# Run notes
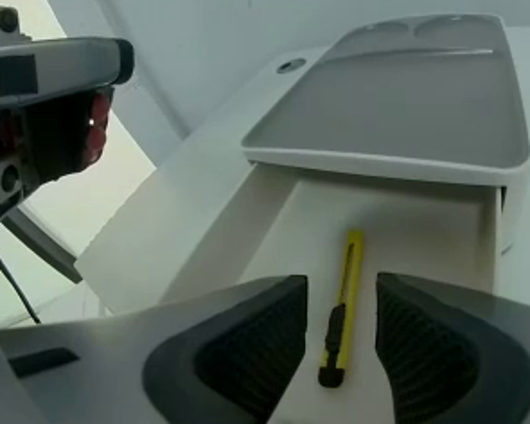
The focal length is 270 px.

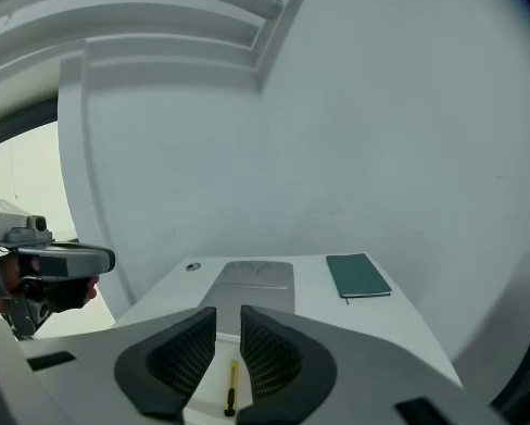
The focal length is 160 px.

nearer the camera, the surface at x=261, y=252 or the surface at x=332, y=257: The surface at x=332, y=257.
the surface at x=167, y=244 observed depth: 0.653 m.
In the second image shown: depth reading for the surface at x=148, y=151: 0.566 m.
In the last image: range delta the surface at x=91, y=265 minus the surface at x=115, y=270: -0.382 m.
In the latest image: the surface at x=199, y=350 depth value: 0.070 m.
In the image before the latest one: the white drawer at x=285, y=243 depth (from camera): 0.221 m.
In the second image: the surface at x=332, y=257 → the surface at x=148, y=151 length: 0.852 m.
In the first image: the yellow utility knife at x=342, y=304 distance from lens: 0.168 m.
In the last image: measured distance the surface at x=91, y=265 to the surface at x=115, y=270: 0.616 m.
